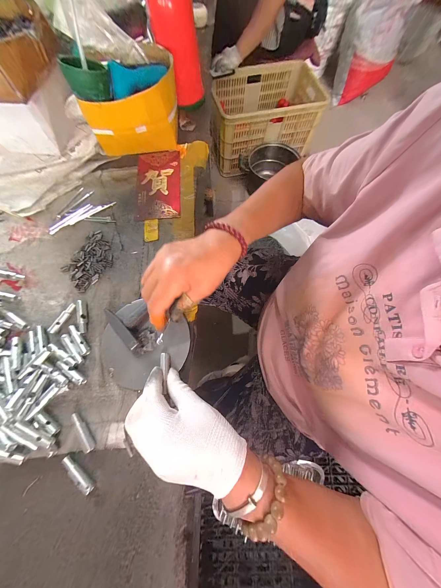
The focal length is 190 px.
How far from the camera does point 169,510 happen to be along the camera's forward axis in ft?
0.75

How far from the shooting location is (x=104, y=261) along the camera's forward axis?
0.33 m

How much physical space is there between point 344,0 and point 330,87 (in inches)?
31.33

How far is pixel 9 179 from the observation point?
391 millimetres

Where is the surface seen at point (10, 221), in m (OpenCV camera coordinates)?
(-0.398, -0.137, 0.361)

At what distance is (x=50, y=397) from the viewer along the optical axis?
0.822 ft

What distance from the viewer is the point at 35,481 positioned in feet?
0.79

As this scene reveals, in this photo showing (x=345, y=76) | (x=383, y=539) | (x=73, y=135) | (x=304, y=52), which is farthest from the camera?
(x=345, y=76)

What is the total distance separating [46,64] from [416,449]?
0.73 meters

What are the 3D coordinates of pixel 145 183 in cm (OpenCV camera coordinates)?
(-15.0, -21.9, 38.0)

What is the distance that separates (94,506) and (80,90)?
0.59m

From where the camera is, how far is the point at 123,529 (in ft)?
0.74

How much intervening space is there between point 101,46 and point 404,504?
2.554ft

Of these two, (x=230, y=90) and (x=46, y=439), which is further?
(x=230, y=90)

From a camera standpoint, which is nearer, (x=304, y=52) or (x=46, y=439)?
(x=46, y=439)

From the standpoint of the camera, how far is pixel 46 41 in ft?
1.05

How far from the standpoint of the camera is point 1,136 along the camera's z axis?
39.2cm

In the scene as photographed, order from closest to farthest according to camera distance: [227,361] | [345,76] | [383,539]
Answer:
[383,539], [227,361], [345,76]

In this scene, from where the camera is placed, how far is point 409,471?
0.561ft

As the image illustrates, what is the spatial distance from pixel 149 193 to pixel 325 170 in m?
0.30

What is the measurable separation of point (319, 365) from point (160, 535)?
0.908ft

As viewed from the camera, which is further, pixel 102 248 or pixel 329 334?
pixel 102 248

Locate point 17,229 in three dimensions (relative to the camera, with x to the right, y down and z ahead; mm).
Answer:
(-377, -121, 355)
